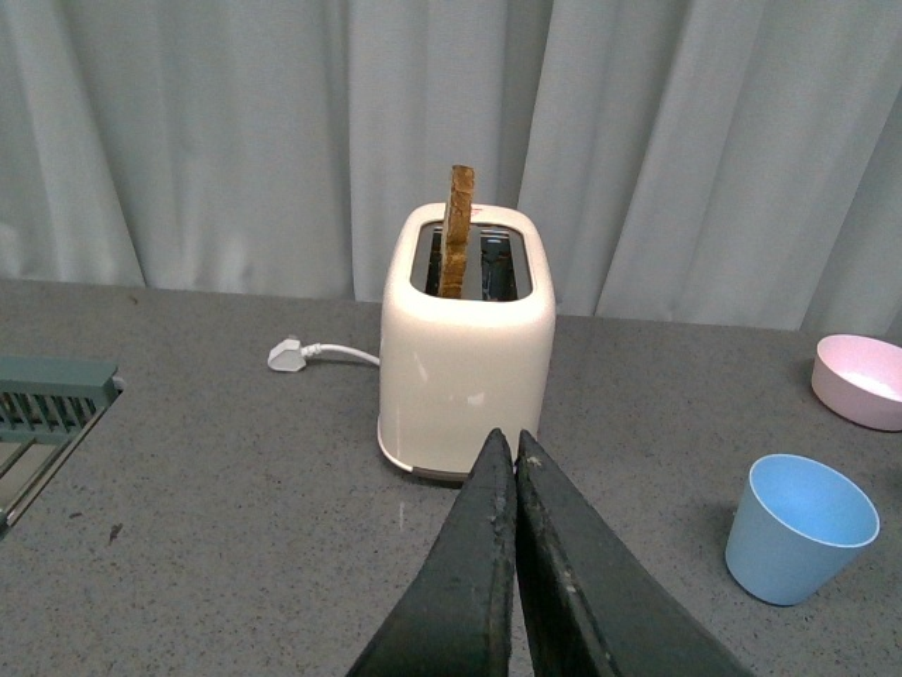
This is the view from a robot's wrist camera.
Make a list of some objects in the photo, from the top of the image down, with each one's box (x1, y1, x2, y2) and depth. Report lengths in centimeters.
1. brown bread slice: [438, 165, 475, 299], 36.8 cm
2. green dish rack: [0, 355, 120, 533], 55.8 cm
3. light blue cup: [726, 454, 879, 605], 39.7 cm

